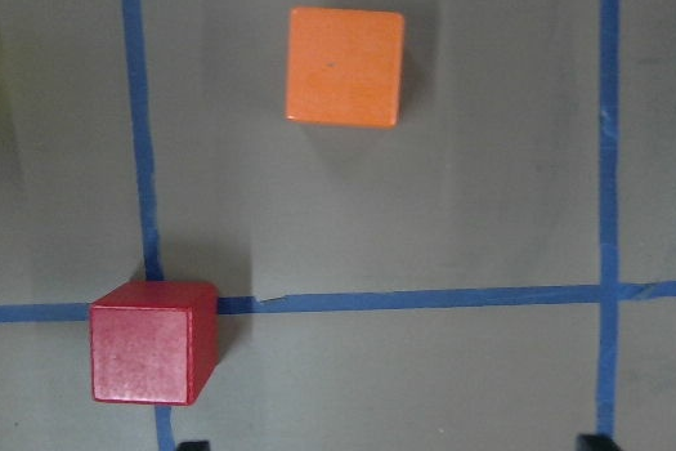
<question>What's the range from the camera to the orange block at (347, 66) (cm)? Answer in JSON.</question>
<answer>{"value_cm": 26}</answer>
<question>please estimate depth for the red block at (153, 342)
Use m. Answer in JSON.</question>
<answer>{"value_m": 0.28}</answer>
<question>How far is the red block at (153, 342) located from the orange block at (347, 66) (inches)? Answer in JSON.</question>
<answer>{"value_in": 6}</answer>
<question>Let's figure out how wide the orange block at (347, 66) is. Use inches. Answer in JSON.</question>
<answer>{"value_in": 2}</answer>
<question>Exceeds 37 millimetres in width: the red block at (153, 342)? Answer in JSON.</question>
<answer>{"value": true}</answer>
